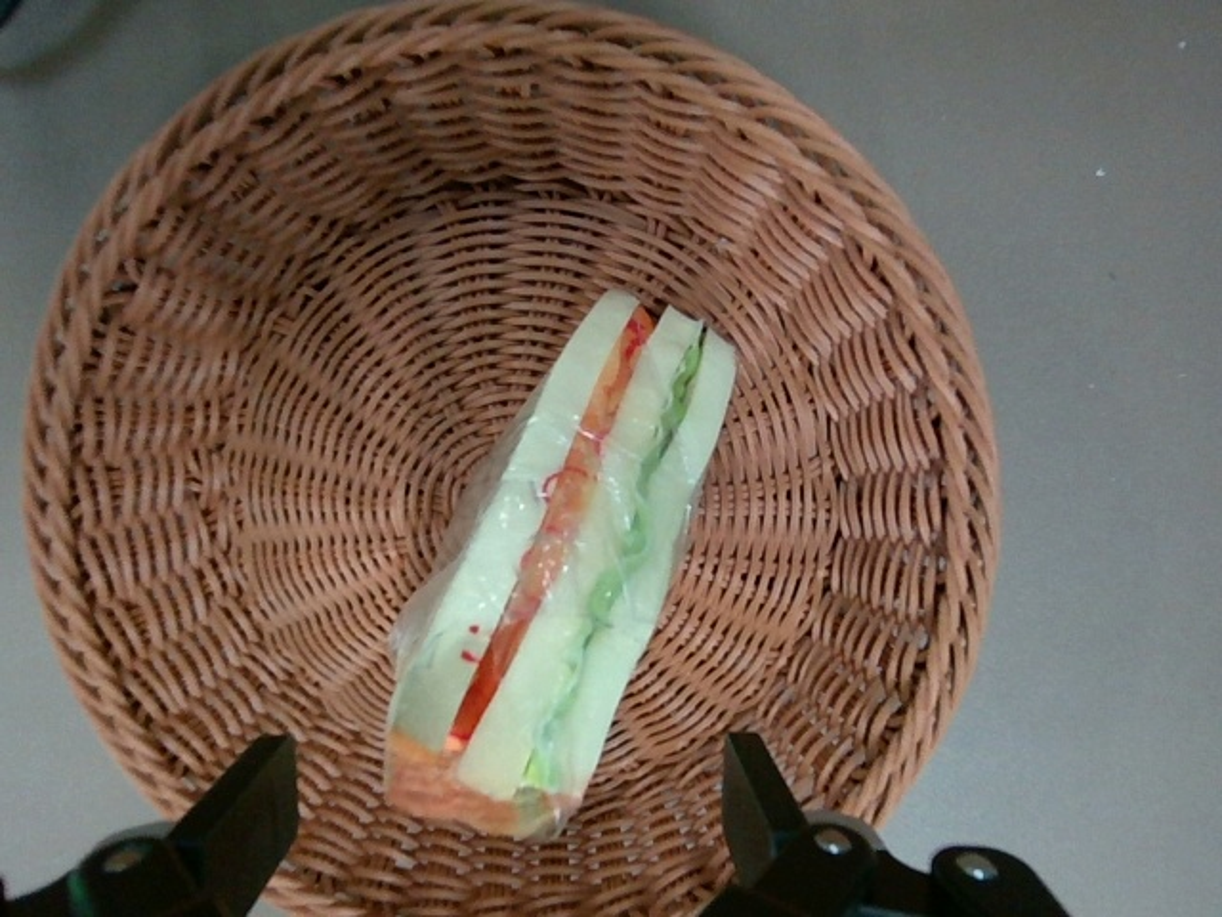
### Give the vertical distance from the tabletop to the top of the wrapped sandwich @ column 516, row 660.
Its top is 7.6 centimeters up.

